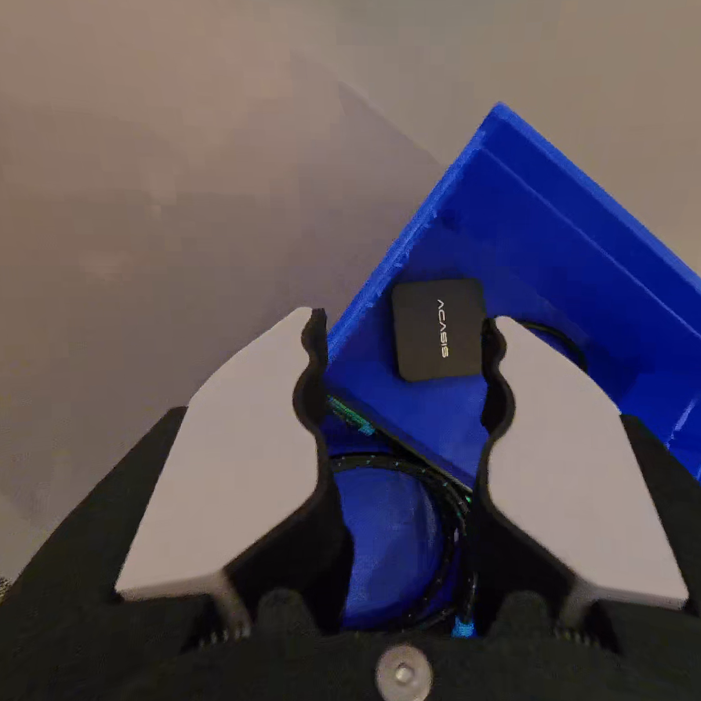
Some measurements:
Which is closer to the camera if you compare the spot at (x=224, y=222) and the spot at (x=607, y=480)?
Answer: The spot at (x=607, y=480)
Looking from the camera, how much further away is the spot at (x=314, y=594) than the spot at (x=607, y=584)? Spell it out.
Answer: Twenty-one centimetres
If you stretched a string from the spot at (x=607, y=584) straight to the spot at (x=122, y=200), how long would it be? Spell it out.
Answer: Twenty-nine centimetres
